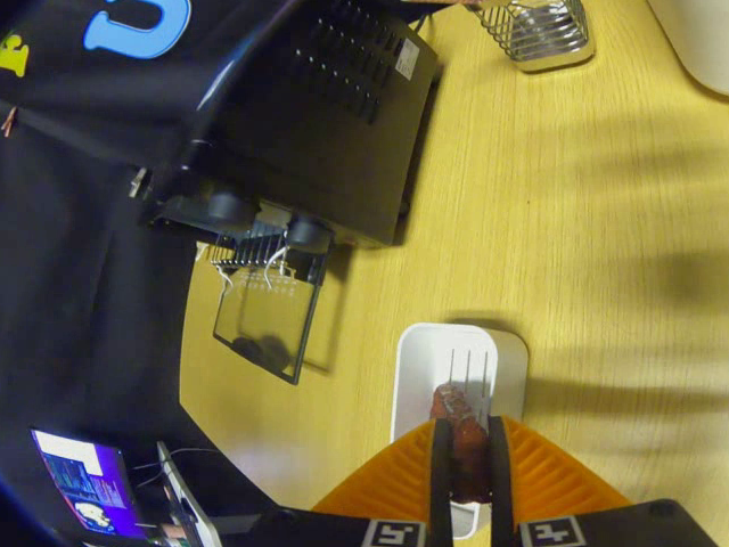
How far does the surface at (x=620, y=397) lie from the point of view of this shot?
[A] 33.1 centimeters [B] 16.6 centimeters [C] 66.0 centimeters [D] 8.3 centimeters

[B]

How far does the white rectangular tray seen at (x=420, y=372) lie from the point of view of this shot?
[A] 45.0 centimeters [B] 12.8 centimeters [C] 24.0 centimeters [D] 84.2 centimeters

[C]

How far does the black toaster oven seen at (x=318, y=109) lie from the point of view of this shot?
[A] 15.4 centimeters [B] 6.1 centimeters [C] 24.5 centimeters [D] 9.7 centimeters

[C]

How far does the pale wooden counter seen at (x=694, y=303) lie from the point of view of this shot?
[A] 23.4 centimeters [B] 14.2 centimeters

[B]

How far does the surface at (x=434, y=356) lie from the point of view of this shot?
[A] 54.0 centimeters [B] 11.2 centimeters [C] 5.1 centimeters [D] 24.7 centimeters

[D]

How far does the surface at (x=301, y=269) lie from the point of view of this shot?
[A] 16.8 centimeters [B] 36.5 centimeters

[B]

